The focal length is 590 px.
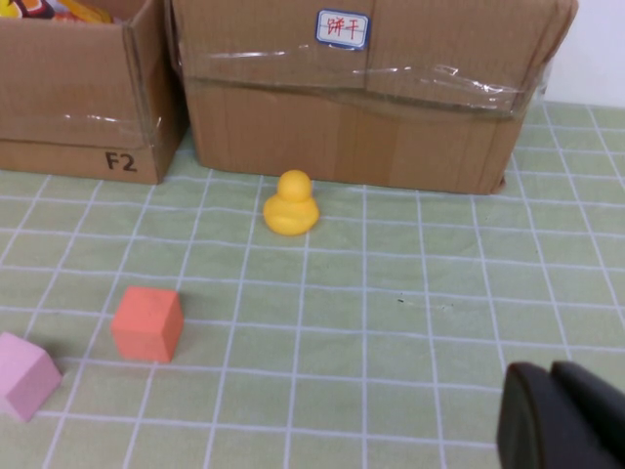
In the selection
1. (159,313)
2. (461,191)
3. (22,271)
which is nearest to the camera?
(159,313)

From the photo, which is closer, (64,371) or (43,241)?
(64,371)

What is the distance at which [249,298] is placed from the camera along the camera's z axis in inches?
17.96

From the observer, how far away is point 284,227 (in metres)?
0.497

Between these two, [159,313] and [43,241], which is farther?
[43,241]

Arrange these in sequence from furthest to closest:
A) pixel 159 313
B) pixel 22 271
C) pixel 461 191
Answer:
pixel 461 191, pixel 22 271, pixel 159 313

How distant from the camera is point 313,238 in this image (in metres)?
0.505

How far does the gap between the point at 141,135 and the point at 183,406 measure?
235mm

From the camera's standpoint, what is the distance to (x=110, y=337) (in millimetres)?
425

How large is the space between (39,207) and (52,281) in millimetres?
86

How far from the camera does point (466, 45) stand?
435mm

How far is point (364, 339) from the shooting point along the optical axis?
0.433 metres

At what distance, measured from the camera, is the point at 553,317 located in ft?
1.494

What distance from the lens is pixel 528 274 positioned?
19.11 inches

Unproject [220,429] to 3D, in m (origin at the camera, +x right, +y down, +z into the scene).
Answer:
(-0.058, 0.116, 0.381)

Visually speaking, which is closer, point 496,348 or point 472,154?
point 496,348

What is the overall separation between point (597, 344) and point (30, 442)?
39.3 cm

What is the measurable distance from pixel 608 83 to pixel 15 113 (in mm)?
596

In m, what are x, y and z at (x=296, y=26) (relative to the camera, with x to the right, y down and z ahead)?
(-0.011, -0.163, 0.440)

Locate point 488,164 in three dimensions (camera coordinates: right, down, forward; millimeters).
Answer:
(156, -73, 523)

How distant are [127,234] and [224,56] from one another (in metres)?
0.166

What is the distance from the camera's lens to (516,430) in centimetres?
10.7

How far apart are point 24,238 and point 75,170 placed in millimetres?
84
